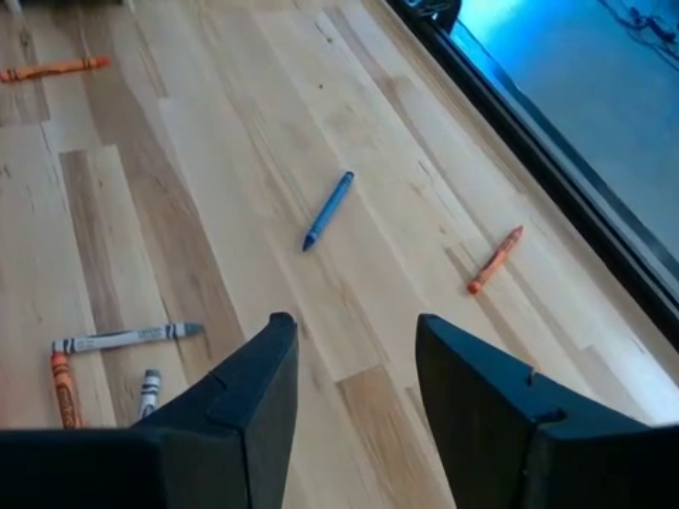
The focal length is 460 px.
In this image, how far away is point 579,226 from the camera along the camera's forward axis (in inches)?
16.95

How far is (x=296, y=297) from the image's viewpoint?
33.3 centimetres

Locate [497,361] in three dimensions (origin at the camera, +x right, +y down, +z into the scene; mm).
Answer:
(27, 18, 80)

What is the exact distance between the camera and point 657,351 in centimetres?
37.5

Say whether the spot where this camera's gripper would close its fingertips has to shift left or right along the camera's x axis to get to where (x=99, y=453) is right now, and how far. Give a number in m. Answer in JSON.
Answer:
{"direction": "left", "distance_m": 0.024}

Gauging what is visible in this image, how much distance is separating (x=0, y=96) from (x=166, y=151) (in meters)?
0.150

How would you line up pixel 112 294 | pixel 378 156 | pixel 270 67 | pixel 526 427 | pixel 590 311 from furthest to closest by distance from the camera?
pixel 270 67 → pixel 378 156 → pixel 590 311 → pixel 112 294 → pixel 526 427

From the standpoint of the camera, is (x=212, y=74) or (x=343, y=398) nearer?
(x=343, y=398)

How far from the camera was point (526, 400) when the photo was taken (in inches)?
2.60

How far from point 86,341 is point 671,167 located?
8.043 feet

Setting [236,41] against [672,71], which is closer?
[236,41]

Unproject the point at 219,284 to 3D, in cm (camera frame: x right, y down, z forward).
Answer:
(-8.6, 2.2, 32.5)

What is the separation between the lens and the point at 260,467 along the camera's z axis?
0.209 ft

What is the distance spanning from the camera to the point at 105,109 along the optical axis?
0.391m

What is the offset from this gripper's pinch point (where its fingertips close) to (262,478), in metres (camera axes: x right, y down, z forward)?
(-0.017, 0.014, -0.044)

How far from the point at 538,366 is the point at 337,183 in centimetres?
21.6

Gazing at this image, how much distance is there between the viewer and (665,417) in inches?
13.51

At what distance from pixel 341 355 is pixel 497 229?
7.50 inches

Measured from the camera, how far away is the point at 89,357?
10.98 inches

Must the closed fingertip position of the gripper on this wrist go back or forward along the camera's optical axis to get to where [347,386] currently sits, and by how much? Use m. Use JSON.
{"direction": "forward", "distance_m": 0.196}

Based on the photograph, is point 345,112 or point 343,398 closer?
point 343,398

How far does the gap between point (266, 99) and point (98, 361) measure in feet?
0.928

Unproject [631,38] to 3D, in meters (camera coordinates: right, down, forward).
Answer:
(1.669, -1.235, 2.662)

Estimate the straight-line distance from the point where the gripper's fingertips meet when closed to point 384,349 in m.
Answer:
0.223

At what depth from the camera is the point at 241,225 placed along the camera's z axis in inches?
14.06

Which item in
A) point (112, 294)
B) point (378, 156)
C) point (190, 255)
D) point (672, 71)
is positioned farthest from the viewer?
point (672, 71)

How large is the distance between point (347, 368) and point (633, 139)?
2321mm
